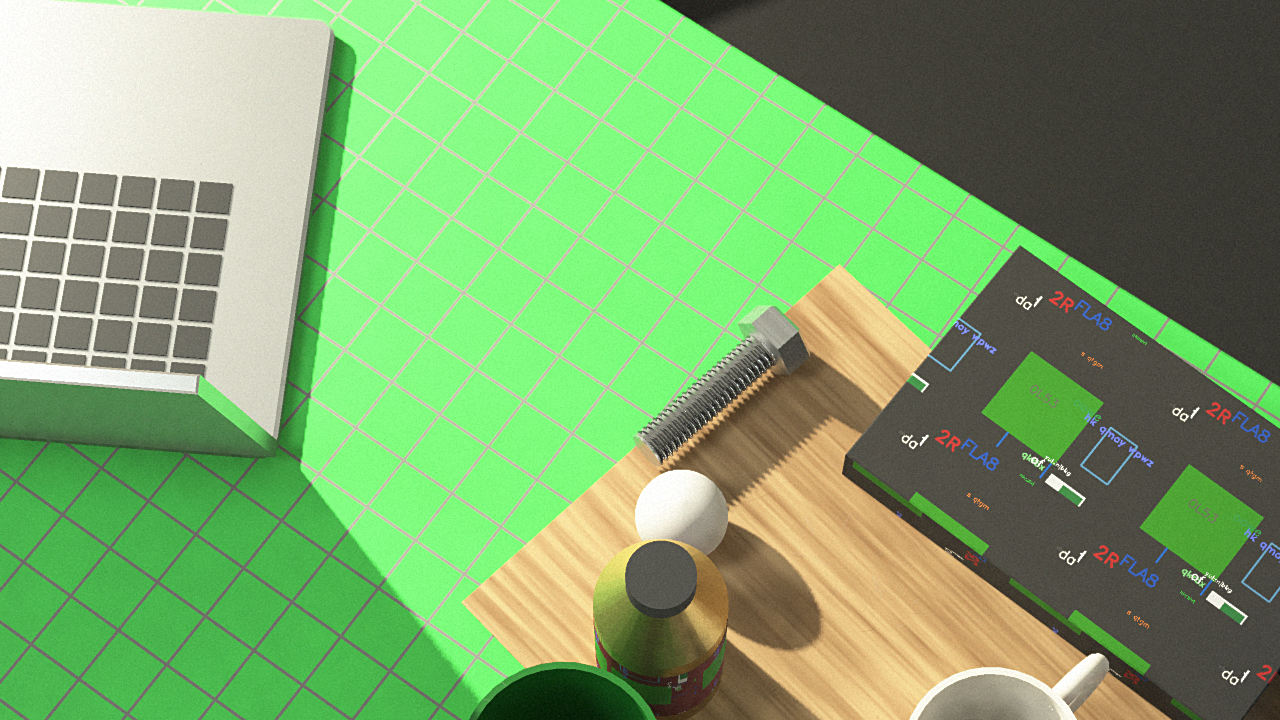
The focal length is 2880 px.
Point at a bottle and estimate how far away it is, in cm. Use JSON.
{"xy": [663, 625], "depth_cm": 120.8}
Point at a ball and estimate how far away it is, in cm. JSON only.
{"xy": [683, 510], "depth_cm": 130.2}
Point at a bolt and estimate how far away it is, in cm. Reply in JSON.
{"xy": [726, 381], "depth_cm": 134.4}
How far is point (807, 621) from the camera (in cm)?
132.6
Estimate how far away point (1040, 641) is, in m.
1.322
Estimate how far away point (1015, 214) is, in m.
2.246
